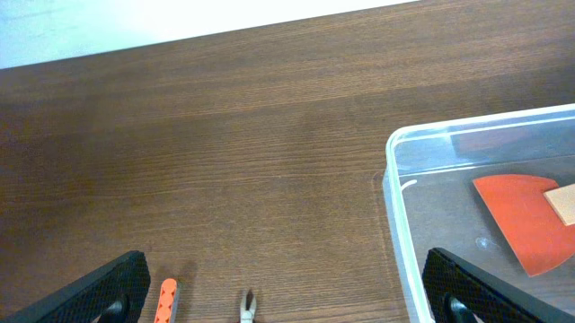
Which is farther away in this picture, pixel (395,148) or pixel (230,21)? Pixel (230,21)
